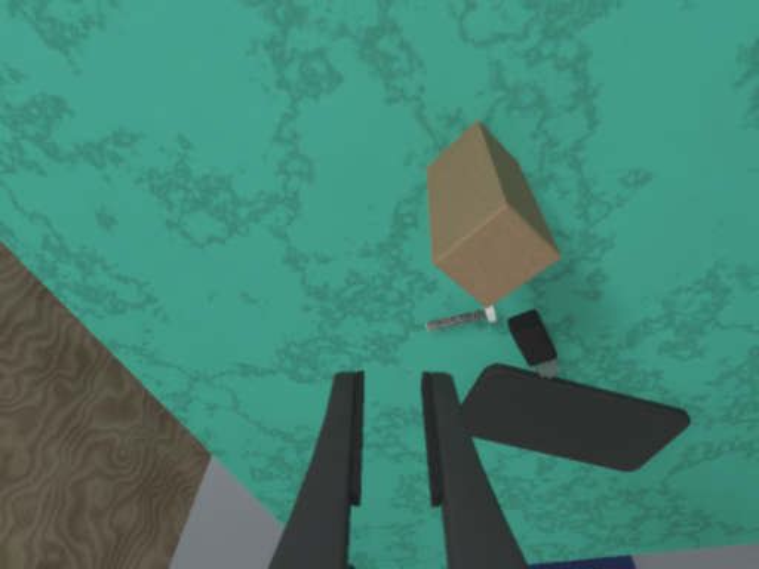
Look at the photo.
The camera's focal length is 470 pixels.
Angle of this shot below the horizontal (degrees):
53
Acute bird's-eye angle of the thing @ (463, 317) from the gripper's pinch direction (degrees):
21
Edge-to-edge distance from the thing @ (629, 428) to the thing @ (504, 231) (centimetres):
11.0
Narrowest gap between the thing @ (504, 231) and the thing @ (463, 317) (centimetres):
6.0
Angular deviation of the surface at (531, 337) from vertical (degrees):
88
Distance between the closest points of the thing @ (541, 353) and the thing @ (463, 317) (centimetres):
0.8
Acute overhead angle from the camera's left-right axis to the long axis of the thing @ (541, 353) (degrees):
59
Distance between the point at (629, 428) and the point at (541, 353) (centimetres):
10.3
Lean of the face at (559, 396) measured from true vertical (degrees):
89
